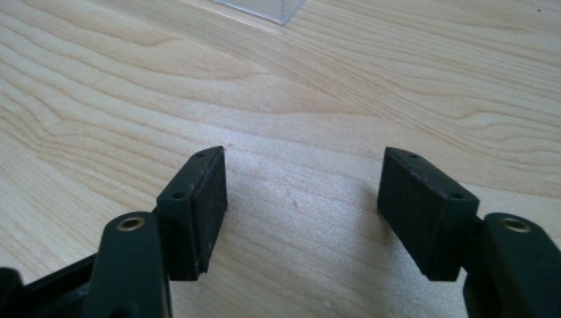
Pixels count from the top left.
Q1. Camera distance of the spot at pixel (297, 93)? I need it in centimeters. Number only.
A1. 13.5

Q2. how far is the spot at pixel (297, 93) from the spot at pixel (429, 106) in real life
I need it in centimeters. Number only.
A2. 6.2

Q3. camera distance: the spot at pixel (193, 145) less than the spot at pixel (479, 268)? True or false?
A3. false

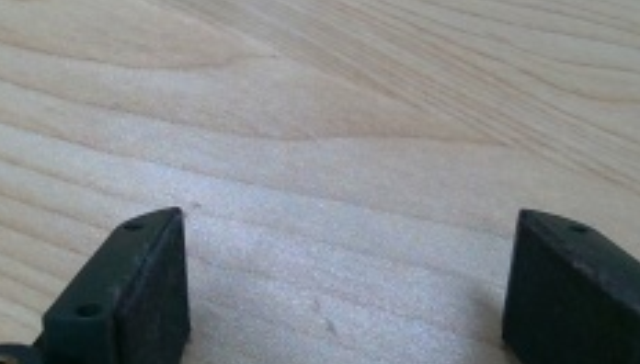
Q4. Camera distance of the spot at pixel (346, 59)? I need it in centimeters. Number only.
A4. 14.4

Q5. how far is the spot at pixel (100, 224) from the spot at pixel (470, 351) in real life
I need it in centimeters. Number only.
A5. 7.5

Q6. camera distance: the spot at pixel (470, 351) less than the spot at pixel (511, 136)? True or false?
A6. true

